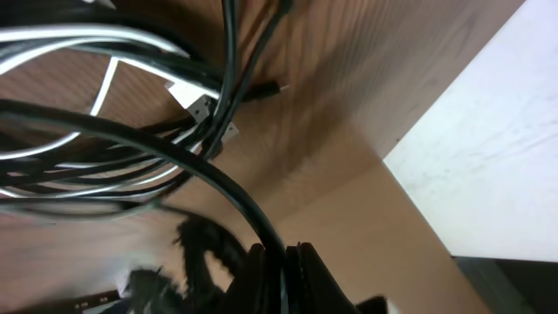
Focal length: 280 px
(1) Work out how far the surface at column 277, row 92 is from the camera's viewpoint. In centimeters, please. Reply in plain English.
Solution: The camera is 21.5cm from the surface at column 277, row 92.
(2) Is it the small plug near column 200, row 99 or the surface at column 46, row 44 that's farther from the camera? Reply in plain English.
Solution: The more distant is the small plug near column 200, row 99.
(3) Say the depth of the surface at column 509, row 221. In centimeters, please. Reply in plain English.
Solution: 59.1cm or so.
(4) which one closer to camera, the surface at column 298, row 48 or the surface at column 276, row 118? Reply in plain English.
Solution: The surface at column 298, row 48 is closest.
(5) Find the distance between the surface at column 528, row 208 and the camera. In centimeters, please. Reply in plain English.
Solution: I'd estimate 53.1cm.
